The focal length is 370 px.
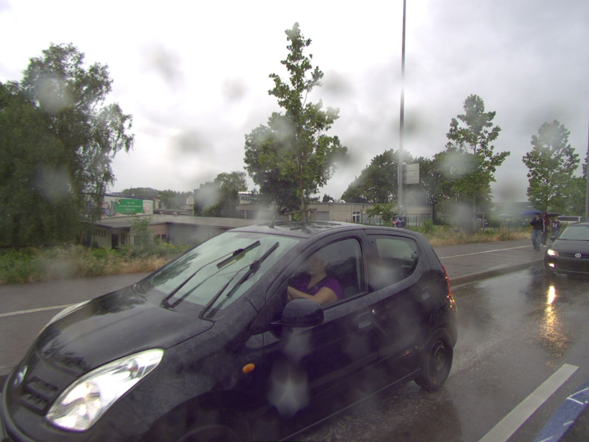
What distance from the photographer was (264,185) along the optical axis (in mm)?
42513

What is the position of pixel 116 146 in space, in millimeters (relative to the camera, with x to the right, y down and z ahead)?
(-15956, -6416, 32198)

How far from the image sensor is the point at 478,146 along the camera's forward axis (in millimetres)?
21503

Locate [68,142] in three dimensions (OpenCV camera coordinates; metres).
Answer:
(-17.46, -5.81, 27.71)

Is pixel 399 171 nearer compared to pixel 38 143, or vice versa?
pixel 399 171

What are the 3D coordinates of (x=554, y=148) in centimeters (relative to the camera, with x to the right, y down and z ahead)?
(2063, -551, 2946)

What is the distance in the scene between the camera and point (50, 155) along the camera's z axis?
25.8 metres

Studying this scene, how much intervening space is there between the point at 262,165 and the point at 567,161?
90.4ft

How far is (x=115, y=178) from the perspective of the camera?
107 feet

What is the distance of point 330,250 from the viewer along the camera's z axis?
400 centimetres

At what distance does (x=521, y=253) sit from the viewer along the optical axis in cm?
1415

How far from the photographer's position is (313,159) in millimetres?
12495

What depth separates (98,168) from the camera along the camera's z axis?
3487 cm

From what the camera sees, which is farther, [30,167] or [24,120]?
[30,167]

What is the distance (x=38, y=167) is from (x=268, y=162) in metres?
25.3

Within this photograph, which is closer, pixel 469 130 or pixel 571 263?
pixel 571 263

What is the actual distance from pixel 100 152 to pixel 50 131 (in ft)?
11.9

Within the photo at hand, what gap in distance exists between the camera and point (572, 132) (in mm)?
28424

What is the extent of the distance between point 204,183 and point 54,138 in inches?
1820

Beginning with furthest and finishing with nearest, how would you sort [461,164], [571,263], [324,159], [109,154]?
1. [109,154]
2. [461,164]
3. [324,159]
4. [571,263]

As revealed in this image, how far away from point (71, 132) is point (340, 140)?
2337 centimetres

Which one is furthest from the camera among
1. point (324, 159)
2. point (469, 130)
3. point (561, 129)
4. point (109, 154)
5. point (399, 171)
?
point (109, 154)

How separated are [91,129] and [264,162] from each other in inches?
944
